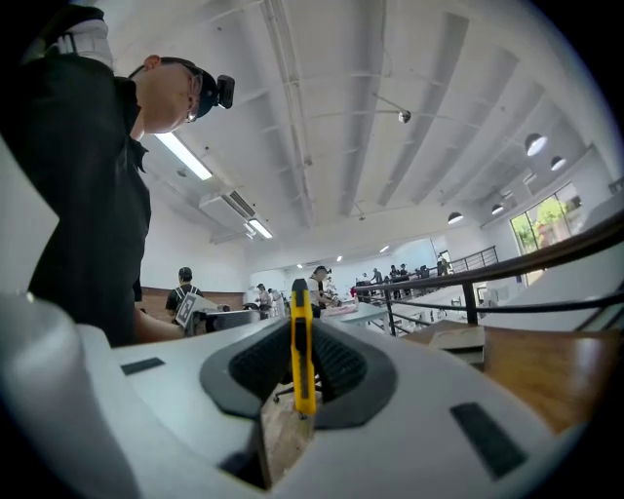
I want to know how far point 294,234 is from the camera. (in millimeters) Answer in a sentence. Looking through the camera, point 294,234 is about 5176 mm away.
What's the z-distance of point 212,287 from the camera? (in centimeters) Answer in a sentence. From the lens, point 212,287 is about 339.9 cm away.
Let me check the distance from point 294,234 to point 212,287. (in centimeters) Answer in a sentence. The direct distance between point 294,234 and point 212,287 works out to 312.0 cm.
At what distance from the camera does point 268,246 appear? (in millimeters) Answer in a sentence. Point 268,246 appears at a camera distance of 5246 mm.
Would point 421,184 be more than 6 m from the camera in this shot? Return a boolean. false
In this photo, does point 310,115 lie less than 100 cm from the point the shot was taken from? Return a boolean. false
